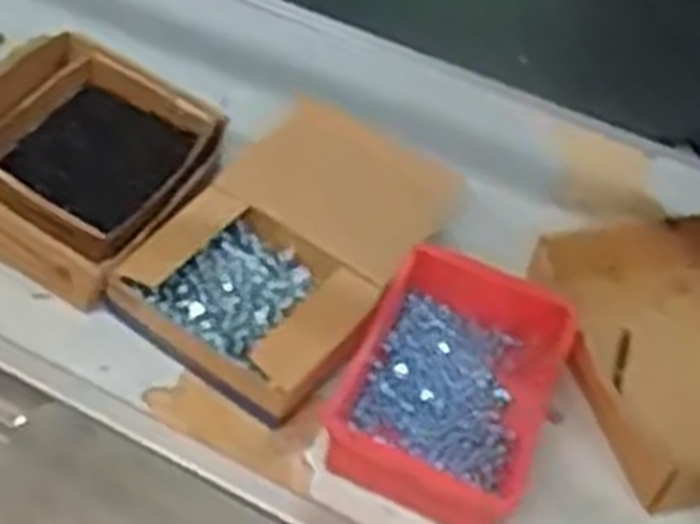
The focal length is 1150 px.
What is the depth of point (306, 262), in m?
0.862
